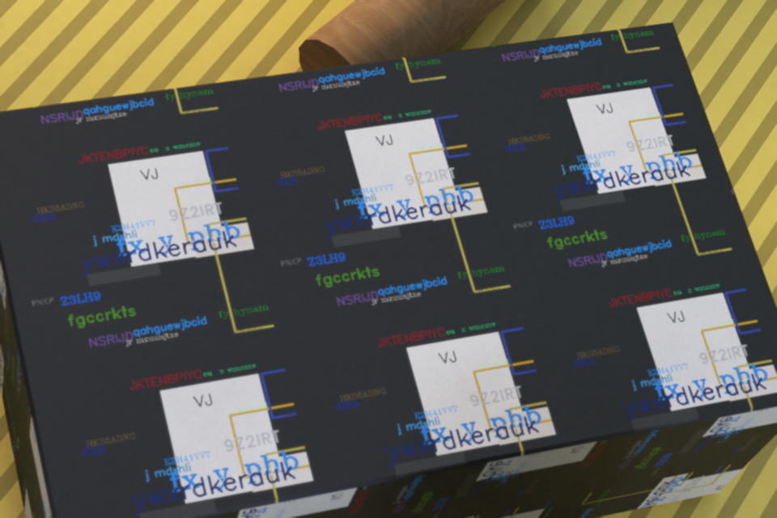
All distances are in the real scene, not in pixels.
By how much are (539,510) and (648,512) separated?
1.46 inches

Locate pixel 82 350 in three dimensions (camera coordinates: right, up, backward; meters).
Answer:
(-0.062, -0.019, -0.408)

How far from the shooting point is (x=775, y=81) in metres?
0.547

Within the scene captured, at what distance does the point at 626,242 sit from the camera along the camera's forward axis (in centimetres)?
44.3

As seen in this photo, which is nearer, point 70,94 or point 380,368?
point 380,368

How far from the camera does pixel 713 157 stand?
45.7 cm

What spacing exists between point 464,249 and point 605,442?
0.169 feet

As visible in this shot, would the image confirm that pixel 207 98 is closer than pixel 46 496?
No

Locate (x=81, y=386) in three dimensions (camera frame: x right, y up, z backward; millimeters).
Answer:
(-62, -26, -405)

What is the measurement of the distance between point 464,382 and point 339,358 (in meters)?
0.027

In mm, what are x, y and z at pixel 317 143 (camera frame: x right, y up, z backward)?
(-16, 25, -440)

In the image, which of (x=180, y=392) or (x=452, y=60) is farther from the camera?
(x=452, y=60)

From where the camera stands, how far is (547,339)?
42.9 cm

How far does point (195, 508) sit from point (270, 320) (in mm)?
44

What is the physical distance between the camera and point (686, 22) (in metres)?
0.550

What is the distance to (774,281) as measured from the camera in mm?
519

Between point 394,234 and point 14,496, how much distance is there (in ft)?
0.353

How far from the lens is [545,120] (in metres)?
0.453

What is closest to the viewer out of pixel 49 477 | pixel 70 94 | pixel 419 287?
pixel 49 477

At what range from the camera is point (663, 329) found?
43.5 cm

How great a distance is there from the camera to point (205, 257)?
42.3 centimetres

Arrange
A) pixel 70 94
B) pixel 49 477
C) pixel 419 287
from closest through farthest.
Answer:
1. pixel 49 477
2. pixel 419 287
3. pixel 70 94

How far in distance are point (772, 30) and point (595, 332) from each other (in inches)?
6.22
